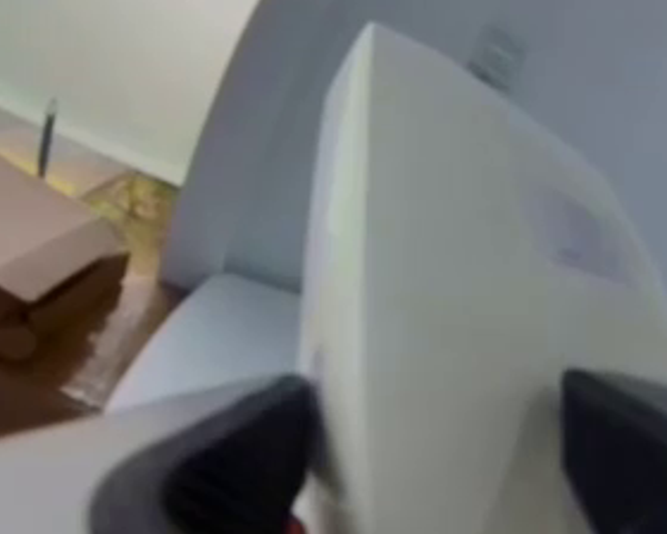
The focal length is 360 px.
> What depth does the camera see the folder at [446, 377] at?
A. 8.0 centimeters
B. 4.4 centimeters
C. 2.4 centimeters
A
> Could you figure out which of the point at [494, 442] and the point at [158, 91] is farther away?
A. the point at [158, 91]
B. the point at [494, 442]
A
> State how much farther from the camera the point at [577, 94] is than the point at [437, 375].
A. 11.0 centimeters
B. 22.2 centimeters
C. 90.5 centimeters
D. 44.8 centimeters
D
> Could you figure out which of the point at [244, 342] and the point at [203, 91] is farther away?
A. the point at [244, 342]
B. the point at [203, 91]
B
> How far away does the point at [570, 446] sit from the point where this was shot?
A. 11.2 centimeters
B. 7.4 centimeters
B
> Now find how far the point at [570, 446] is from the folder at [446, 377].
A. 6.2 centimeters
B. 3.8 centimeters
B
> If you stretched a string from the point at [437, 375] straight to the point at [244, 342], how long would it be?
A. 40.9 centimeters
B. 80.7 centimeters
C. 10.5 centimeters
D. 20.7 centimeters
A
